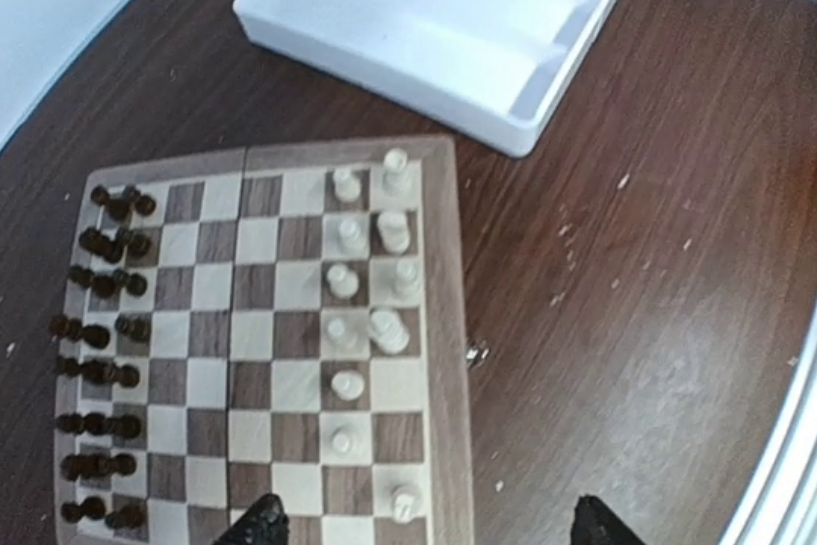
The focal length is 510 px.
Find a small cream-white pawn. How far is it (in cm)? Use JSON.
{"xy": [386, 329], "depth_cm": 28.4}
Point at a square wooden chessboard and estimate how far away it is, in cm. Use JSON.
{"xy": [235, 403], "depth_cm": 28.4}
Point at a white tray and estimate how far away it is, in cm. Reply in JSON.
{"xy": [460, 2], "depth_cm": 39.7}
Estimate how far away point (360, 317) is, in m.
0.297
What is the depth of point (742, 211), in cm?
33.4
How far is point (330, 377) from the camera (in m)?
0.287
